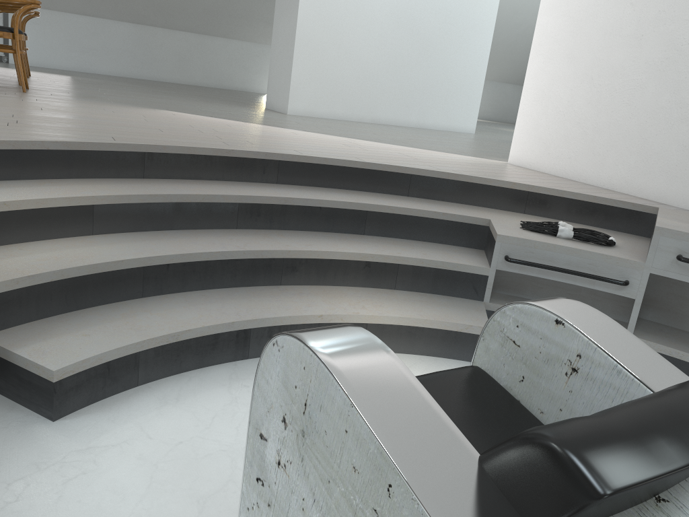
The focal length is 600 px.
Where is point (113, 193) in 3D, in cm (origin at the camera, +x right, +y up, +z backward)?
(-101, 20, -260)

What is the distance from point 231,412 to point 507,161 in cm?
335

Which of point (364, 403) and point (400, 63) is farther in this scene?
point (400, 63)

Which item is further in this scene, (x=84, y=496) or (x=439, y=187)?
(x=439, y=187)

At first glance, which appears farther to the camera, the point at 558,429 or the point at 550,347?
the point at 550,347

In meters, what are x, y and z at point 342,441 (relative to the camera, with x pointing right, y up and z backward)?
(0.00, -0.33, -0.98)

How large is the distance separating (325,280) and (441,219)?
77 centimetres

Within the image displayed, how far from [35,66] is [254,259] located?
28.7ft

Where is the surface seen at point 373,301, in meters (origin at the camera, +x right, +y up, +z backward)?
(0.13, -0.28, -2.73)

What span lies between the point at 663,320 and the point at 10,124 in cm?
341

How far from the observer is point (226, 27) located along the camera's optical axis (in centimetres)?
1071

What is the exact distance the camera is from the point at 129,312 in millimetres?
2266

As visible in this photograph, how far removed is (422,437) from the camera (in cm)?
92

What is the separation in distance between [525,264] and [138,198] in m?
1.80

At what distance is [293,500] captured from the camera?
3.72ft

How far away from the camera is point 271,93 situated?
6976 mm

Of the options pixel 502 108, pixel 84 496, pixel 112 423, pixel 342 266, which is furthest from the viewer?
pixel 502 108

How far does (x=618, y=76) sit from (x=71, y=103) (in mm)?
3829

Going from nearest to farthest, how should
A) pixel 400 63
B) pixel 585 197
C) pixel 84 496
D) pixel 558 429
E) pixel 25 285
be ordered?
pixel 558 429, pixel 84 496, pixel 25 285, pixel 585 197, pixel 400 63

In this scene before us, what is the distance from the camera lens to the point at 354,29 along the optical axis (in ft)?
21.8

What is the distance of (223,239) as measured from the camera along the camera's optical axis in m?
2.76

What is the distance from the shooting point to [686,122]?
330 cm

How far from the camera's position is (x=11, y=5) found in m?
5.22
